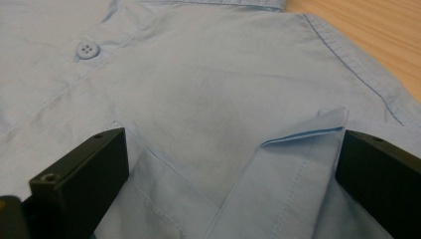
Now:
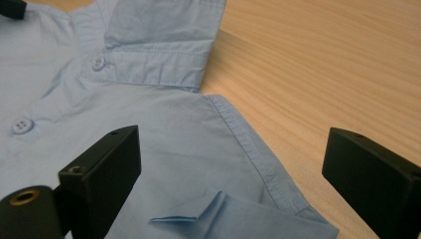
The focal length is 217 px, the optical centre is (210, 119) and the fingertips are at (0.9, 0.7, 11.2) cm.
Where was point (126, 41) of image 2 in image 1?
out of view
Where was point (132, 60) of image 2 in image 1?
out of view
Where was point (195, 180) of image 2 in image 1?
[303, 104]
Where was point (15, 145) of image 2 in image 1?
[84, 71]
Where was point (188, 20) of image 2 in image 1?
out of view
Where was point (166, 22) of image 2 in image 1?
out of view
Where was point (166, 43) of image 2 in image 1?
out of view
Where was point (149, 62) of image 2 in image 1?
out of view
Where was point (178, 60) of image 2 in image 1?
out of view
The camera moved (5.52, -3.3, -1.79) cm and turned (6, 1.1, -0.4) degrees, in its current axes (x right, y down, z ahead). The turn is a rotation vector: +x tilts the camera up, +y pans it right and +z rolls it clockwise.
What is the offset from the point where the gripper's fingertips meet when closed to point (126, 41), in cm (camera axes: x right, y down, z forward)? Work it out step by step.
Same point in image 1: out of view, so can't triangulate
Depth by eye ≈ 16.7 cm
Right of the camera = (x - centre x) · depth / focal length = (126 - 210) · 16.7 / 217 = -6.5 cm
Down from the camera = (y - centre y) · depth / focal length = (41 - 119) · 16.7 / 217 = -6.0 cm
From the fingertips = (right, down, depth) - fingertips = (-6.5, -6.0, 16.7) - (0.9, 0.7, 11.2) = (-7.4, -6.7, 5.5) cm
Would the fingertips close on that exact spot? no
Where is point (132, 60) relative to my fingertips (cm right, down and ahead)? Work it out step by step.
Same point in image 1: out of view, so can't triangulate
Depth by eye ≈ 16.9 cm
Right of the camera = (x - centre x) · depth / focal length = (132 - 210) · 16.9 / 217 = -6.1 cm
Down from the camera = (y - centre y) · depth / focal length = (60 - 119) · 16.9 / 217 = -4.6 cm
From the fingertips = (right, down, depth) - fingertips = (-6.1, -4.6, 16.9) - (0.9, 0.7, 11.2) = (-7.0, -5.3, 5.7) cm
Would the fingertips close on that exact spot? no
